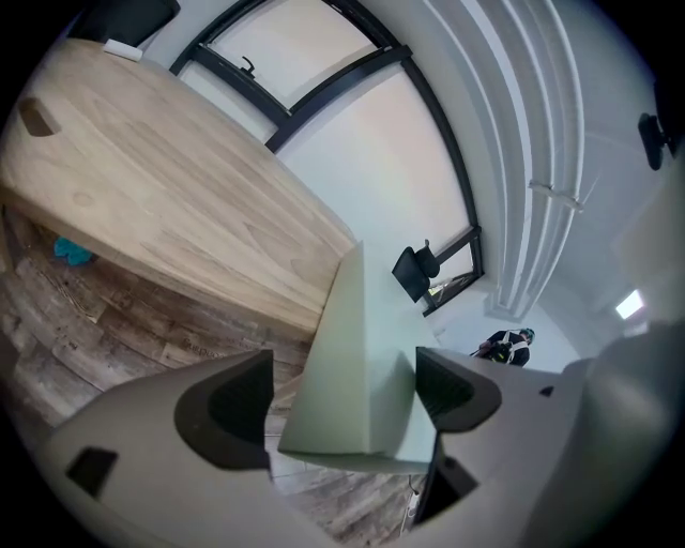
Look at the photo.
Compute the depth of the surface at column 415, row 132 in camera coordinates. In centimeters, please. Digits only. 77.8
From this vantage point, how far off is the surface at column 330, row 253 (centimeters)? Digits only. 29.0
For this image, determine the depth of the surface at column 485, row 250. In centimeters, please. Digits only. 138.3
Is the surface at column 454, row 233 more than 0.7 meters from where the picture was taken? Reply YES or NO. YES
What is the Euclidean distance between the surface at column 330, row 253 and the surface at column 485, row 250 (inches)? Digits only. 74.7
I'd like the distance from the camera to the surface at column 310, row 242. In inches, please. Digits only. 9.7
